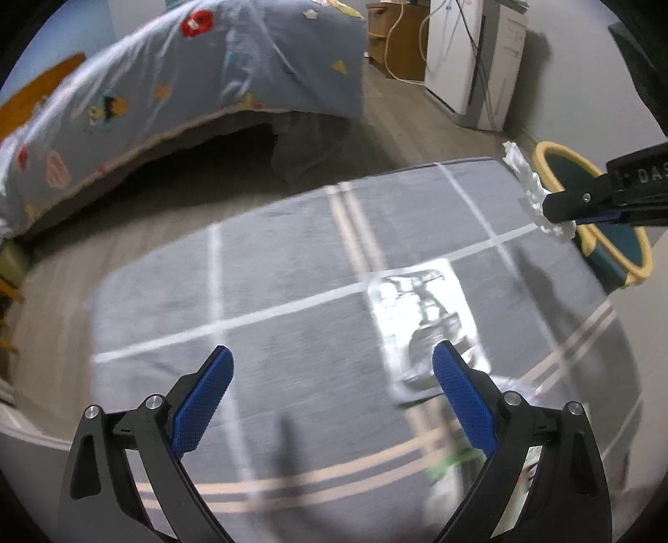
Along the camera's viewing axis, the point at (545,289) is 17.4 cm out.
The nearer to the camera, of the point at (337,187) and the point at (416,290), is the point at (416,290).
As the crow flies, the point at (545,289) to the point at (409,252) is 13.5 cm.
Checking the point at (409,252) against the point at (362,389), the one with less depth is the point at (362,389).
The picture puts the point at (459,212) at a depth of 22.1 cm.
